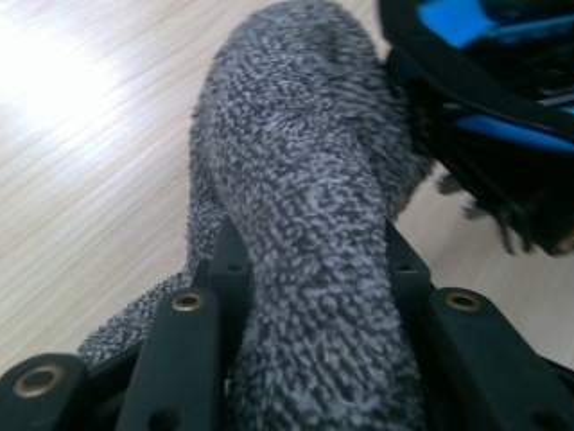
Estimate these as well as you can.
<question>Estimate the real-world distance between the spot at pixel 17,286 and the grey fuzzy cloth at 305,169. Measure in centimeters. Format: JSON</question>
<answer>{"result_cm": 15.3}</answer>
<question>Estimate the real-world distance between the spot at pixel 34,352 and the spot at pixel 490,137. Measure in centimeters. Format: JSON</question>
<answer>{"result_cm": 16.9}</answer>
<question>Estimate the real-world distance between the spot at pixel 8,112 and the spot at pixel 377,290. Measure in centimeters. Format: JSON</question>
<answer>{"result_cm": 24.6}</answer>
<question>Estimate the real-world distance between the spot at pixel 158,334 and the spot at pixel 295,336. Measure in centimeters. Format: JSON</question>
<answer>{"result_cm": 2.2}</answer>
